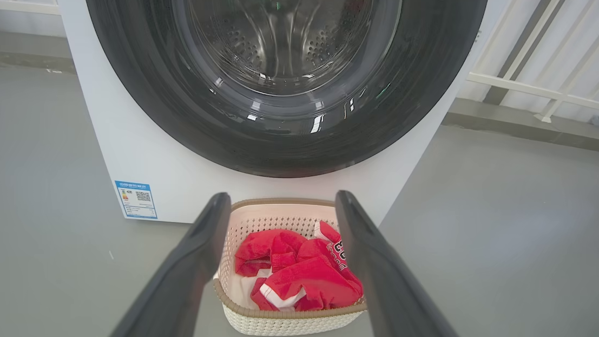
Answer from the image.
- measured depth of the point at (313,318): 37.3 cm
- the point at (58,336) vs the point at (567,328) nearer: the point at (58,336)
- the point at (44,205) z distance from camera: 54.8 cm
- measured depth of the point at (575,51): 99.3 cm
